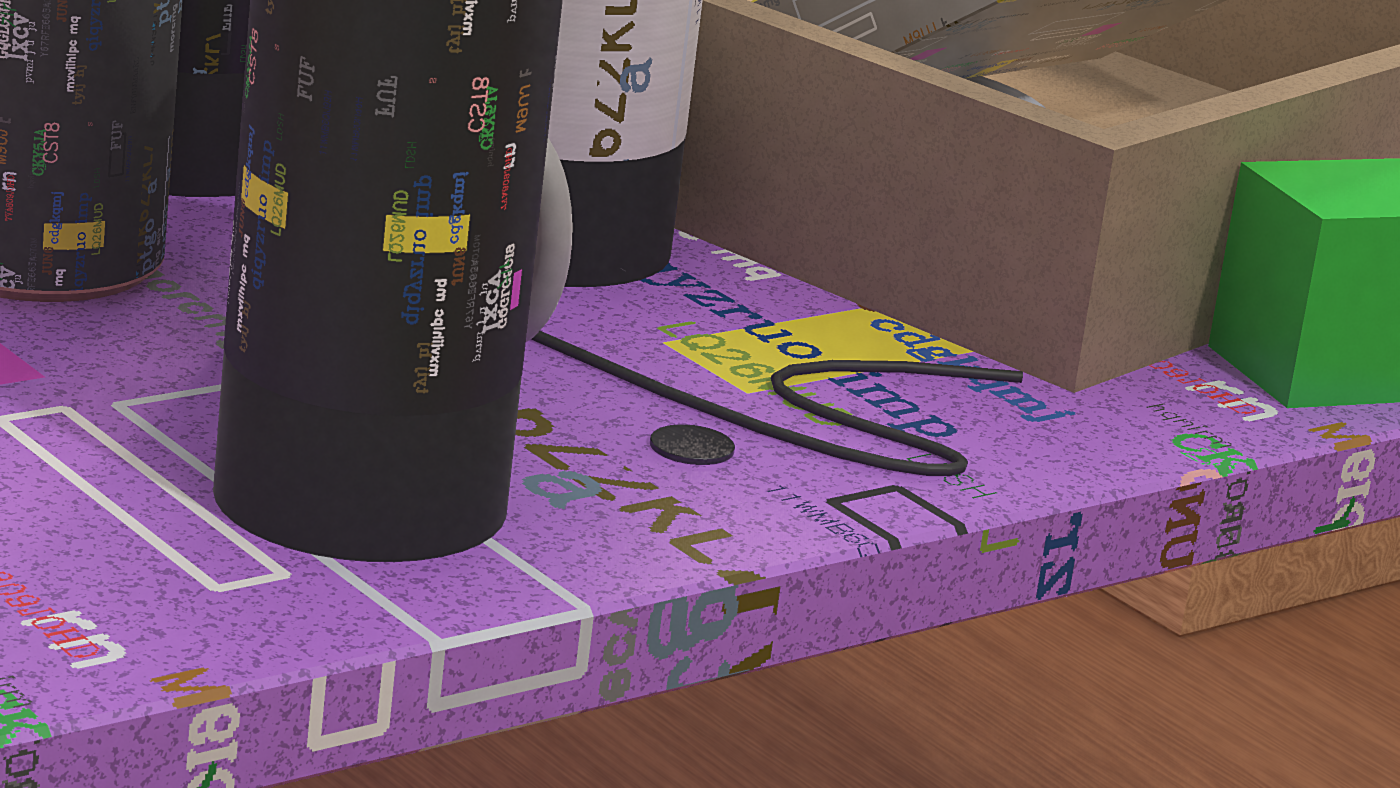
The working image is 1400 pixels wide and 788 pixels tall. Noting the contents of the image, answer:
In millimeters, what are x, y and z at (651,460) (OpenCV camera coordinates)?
(-13, 18, 1059)

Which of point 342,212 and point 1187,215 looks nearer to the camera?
point 342,212

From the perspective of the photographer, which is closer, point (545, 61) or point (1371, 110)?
point (545, 61)

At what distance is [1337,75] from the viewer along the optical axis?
1.208m

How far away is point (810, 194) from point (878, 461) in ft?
0.476

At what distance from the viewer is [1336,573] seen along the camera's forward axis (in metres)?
2.570

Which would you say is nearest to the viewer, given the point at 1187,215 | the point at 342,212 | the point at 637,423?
the point at 342,212

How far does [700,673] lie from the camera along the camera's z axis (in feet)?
3.282

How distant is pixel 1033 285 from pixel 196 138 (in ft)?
0.859

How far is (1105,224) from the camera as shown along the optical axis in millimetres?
1123

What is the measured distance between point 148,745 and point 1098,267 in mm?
353

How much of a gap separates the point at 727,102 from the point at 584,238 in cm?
7.2

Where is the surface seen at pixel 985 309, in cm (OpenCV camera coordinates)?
(8.4, -2.5, 115.6)

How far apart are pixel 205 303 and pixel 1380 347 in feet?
1.128

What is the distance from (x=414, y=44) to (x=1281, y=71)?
0.559m

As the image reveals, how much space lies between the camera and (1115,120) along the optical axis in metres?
1.379

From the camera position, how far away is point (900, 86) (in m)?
1.159

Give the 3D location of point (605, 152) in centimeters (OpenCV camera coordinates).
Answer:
(-2.8, -7.1, 115.9)

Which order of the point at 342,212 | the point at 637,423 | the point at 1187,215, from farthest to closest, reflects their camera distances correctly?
1. the point at 1187,215
2. the point at 637,423
3. the point at 342,212

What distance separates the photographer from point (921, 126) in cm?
115.7

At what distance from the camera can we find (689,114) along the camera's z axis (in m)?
1.217

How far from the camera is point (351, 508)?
3.192 ft

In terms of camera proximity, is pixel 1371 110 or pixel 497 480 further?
pixel 1371 110
